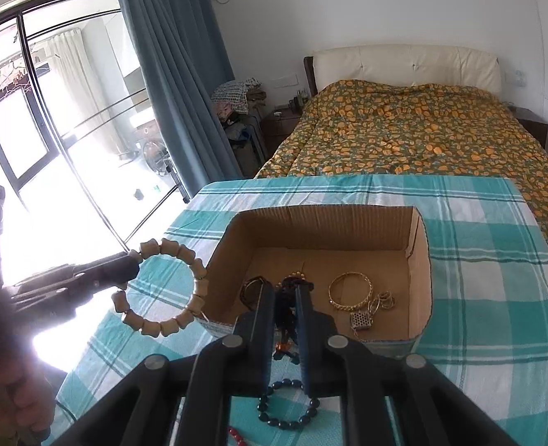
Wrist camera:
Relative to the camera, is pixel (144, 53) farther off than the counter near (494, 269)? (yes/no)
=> Yes.
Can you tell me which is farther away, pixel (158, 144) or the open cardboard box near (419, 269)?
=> Pixel (158, 144).
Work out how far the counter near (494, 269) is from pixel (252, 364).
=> 0.41 m.
